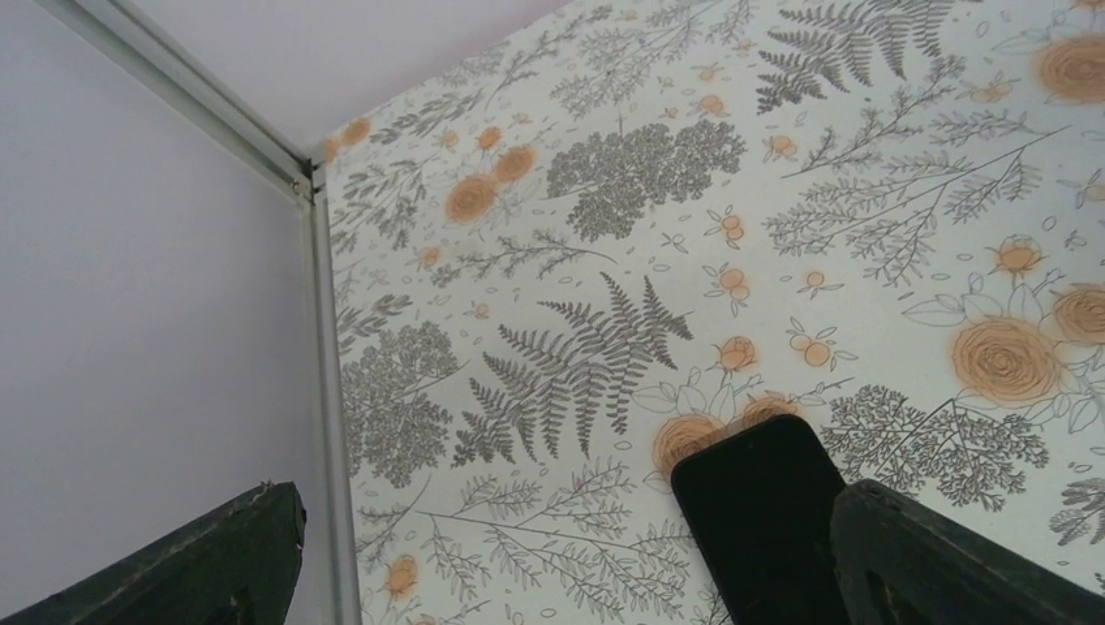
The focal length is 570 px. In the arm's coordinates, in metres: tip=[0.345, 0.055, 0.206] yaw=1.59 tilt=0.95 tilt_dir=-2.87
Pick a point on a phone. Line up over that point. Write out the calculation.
Phone: pixel (757, 487)
Spot straight below the gripper: (709, 567)
Offset right in the picture: about 0.027 m
Offset up in the picture: about 0.033 m
Picture right, in the arm's axes = (cos(yaw), sin(yaw)) = (cos(1.59), sin(1.59)) = (-0.019, 1.000)
Picture up, in the arm's axes = (-sin(yaw), cos(yaw)) = (-1.000, -0.019)
Move = offset right * picture right + offset up * picture up = 0.027 * (-0.019, 1.000) + 0.033 * (-1.000, -0.019) = (-0.034, 0.026) m
Goal = tip + move = (0.345, 0.055) + (-0.034, 0.026) = (0.311, 0.081) m
Length of the move = sqrt((-0.034)^2 + 0.026^2) = 0.043 m
Lined up to begin with (within 0.02 m)? 0.043 >= 0.02, so no
